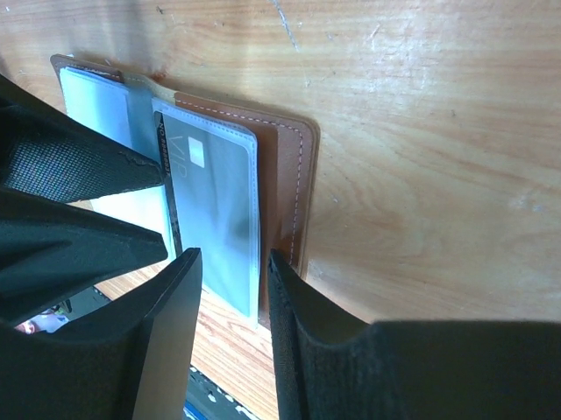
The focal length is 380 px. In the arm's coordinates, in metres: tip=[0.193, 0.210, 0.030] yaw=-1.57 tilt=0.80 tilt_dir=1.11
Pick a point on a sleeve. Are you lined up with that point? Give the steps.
Sleeve: pixel (229, 202)
Spot straight below the gripper: (243, 249)
Error right in the image ~ -0.007 m
Error up in the image ~ 0.019 m
Image right, in the arm's axes = (cos(yaw), sin(yaw)) = (cos(-1.57), sin(-1.57)) = (0.001, -1.000)
Image up, in the arm's axes = (-sin(yaw), cos(yaw)) = (1.000, 0.001)
Move = error right * image right + error up * image up = -0.007 * (0.001, -1.000) + 0.019 * (1.000, 0.001) = (0.019, 0.007) m
New position = tip + move = (0.193, 0.210) + (0.019, 0.007) = (0.212, 0.217) m
Length of the move = sqrt(0.019**2 + 0.007**2) = 0.02025 m
Lined up (within 0.02 m)? 0.02025 >= 0.02, so no
